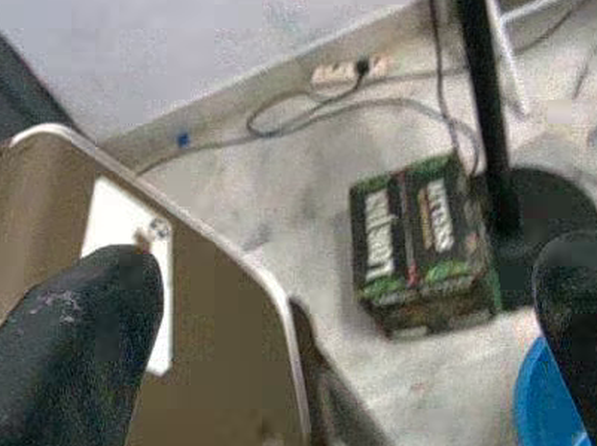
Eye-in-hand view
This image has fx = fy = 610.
* **farther of the spot at (365, 379) and the spot at (115, 180):** the spot at (365, 379)
* **the spot at (433, 302) z-depth:** 855 mm
* **camera-to-spot at (104, 219) distance:** 298 mm
* **true distance the spot at (433, 302) to the spot at (375, 311):** 85 mm
* **relative depth the spot at (375, 311) wrt the spot at (34, 216):** 613 mm
* **range to the spot at (413, 220):** 890 mm
* **the spot at (115, 180)–the spot at (365, 379) distance:** 685 mm
